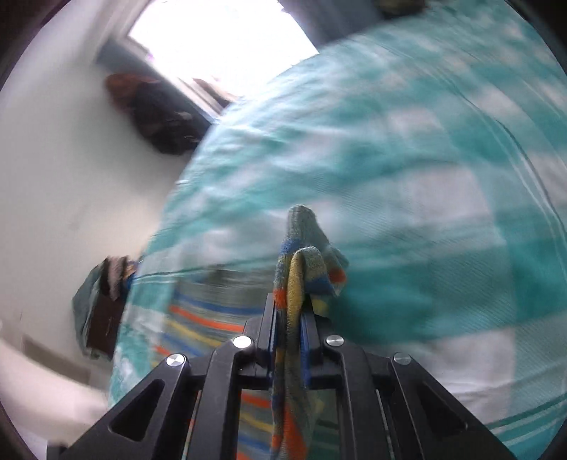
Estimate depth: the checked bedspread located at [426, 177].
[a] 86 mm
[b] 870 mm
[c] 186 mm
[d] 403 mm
c
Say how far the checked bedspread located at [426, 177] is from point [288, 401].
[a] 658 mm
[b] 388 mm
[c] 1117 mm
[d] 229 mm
d
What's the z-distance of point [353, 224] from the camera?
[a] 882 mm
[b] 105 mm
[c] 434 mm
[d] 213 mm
d
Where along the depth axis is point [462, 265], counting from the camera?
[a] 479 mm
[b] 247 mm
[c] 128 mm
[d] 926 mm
c
